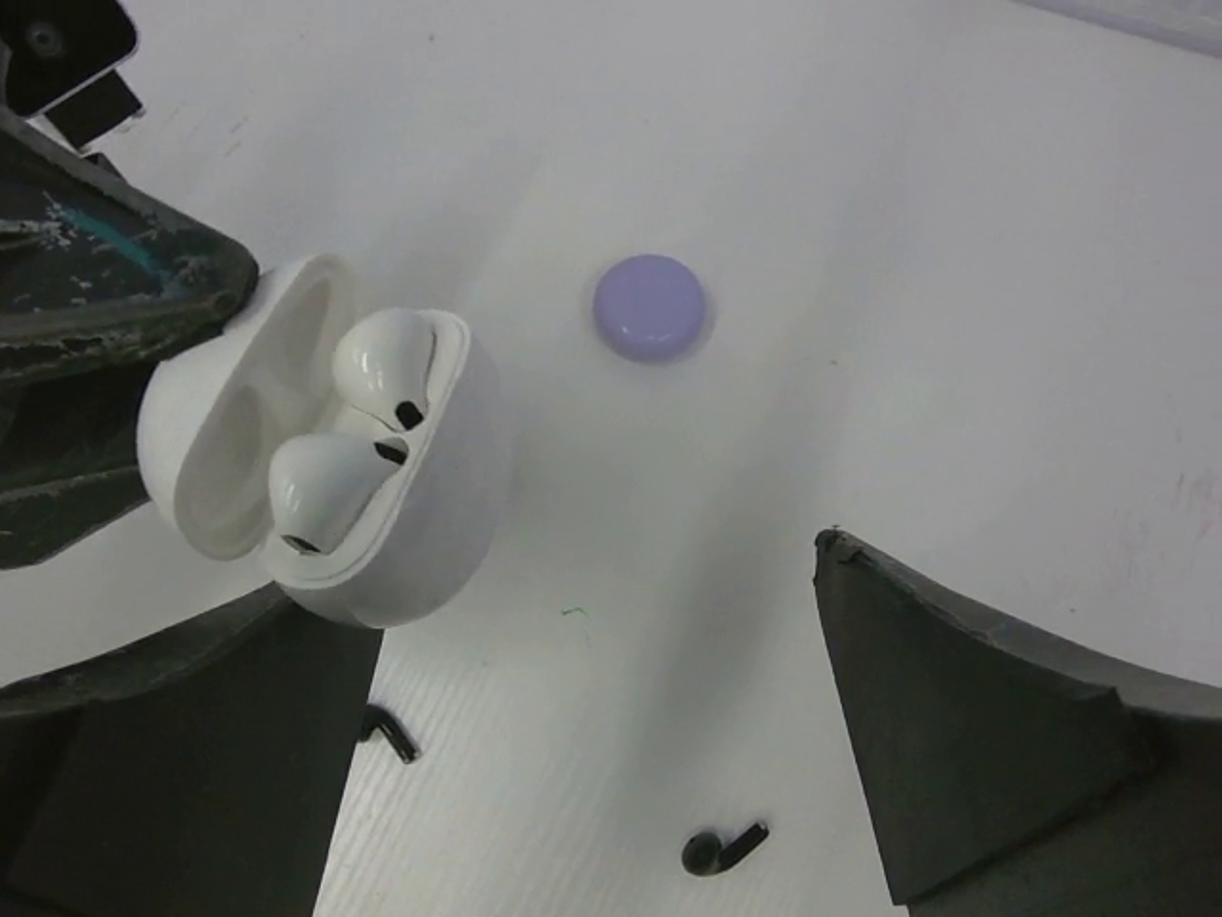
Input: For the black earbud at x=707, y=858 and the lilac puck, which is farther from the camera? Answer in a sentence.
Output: Between the black earbud at x=707, y=858 and the lilac puck, the more distant from the lens is the lilac puck.
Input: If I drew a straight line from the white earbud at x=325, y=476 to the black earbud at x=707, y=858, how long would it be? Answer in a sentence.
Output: In the real scene, the white earbud at x=325, y=476 and the black earbud at x=707, y=858 are separated by 0.232 m, point to point.
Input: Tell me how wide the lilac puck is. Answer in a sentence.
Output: To fit around the lilac puck, the fingers should spread 0.048 m.
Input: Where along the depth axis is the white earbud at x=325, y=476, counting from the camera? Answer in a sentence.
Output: The estimated depth of the white earbud at x=325, y=476 from the camera is 0.087 m.
